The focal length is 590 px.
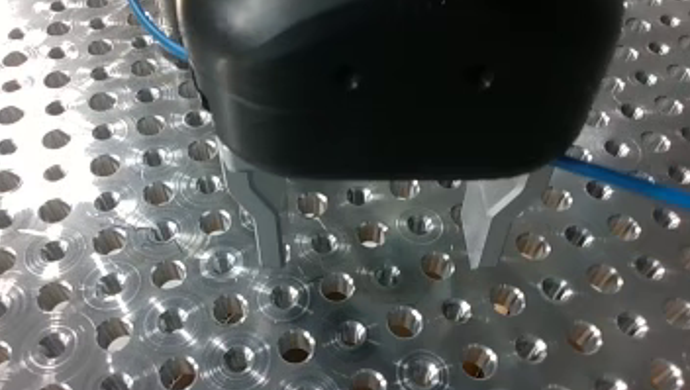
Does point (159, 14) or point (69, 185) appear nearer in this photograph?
point (69, 185)

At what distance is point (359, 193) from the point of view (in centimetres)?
17.8

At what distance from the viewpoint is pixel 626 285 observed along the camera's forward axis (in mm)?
161

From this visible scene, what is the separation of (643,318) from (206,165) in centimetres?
12.9

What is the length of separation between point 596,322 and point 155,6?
0.609 ft

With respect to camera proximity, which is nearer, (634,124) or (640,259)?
(640,259)

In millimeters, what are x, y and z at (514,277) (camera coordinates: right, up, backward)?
(46, -22, -162)

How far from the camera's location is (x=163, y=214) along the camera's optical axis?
17.0 centimetres

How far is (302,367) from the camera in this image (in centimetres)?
14.3

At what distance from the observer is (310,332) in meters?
0.149

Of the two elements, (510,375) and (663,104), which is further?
(663,104)

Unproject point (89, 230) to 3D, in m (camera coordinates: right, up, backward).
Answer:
(-0.071, -0.010, -0.165)

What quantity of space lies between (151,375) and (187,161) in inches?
2.67

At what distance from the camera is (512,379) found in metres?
0.143

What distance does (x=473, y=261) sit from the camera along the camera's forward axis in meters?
0.161

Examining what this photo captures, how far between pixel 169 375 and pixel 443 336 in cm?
6.9

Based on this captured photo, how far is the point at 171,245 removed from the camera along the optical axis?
0.536 ft
